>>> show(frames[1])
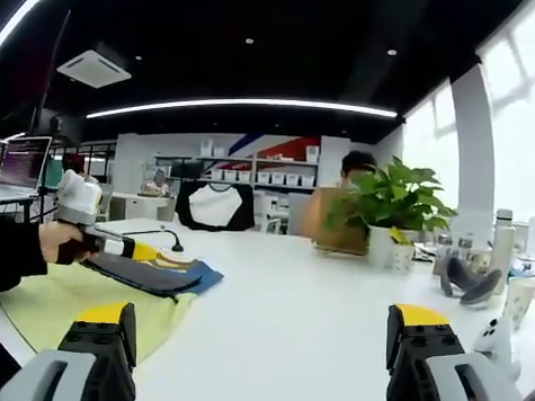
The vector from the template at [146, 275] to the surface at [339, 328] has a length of 37.5 cm.
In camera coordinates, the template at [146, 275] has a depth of 42.5 cm.
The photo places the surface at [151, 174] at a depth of 543.3 cm.
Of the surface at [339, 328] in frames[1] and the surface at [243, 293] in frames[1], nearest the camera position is the surface at [339, 328] in frames[1].
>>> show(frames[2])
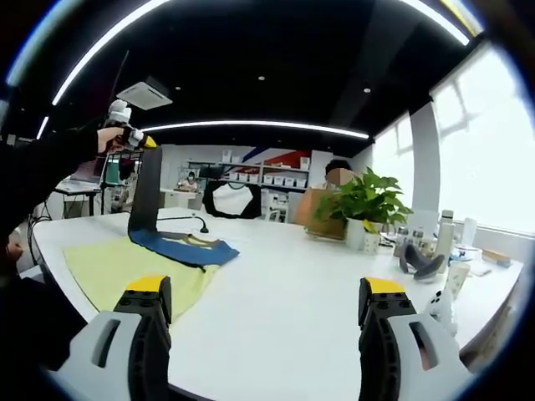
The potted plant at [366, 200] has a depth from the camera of 62.5 cm.
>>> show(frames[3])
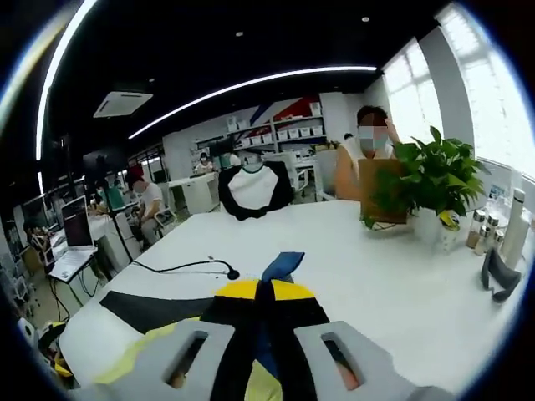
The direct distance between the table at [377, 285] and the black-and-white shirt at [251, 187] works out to 89.3 cm.
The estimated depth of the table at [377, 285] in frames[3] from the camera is 33.0 cm.
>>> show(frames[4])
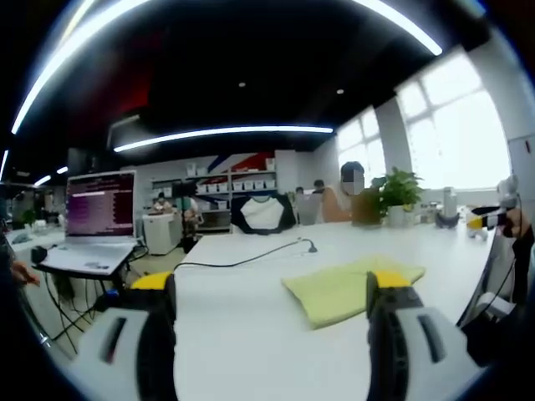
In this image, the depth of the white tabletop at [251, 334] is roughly 23.4 cm.
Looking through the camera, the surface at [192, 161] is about 529.6 cm away.
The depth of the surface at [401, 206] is 83.5 cm.
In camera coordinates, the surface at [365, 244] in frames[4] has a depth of 66.0 cm.
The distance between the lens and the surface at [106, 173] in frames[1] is 541.8 cm.
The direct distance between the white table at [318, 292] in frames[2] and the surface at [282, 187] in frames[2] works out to 494.0 cm.
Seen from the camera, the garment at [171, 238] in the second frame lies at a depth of 52.2 cm.
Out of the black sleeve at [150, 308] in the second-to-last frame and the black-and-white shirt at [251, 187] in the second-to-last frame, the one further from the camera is the black-and-white shirt.
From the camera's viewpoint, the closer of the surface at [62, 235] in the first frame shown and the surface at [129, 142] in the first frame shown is the surface at [62, 235] in the first frame shown.
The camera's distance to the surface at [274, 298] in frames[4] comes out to 36.0 cm.
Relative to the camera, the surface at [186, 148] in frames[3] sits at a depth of 554.2 cm.
